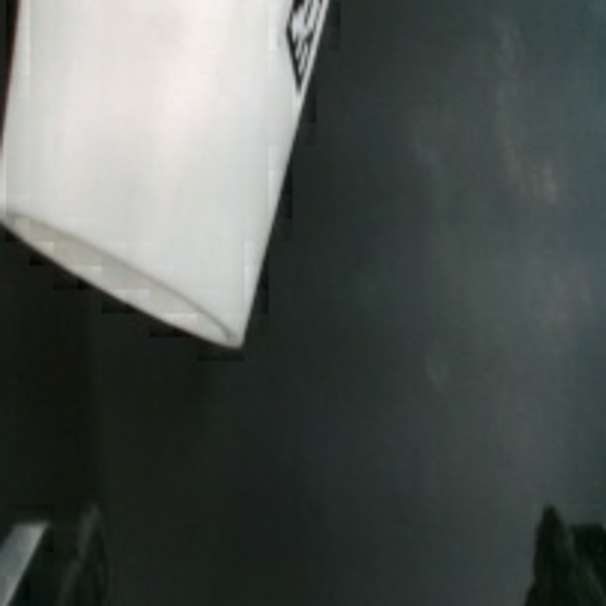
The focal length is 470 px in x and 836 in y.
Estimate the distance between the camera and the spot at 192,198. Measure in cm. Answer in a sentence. The spot at 192,198 lies at roughly 9.9 cm from the camera.
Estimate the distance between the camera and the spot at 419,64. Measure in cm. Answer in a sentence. The spot at 419,64 lies at roughly 17.2 cm from the camera.
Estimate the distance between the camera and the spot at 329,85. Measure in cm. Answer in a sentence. The spot at 329,85 lies at roughly 16.8 cm from the camera.
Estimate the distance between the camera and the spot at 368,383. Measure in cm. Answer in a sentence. The spot at 368,383 lies at roughly 15.0 cm from the camera.
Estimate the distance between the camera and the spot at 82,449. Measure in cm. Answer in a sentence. The spot at 82,449 lies at roughly 14.2 cm from the camera.
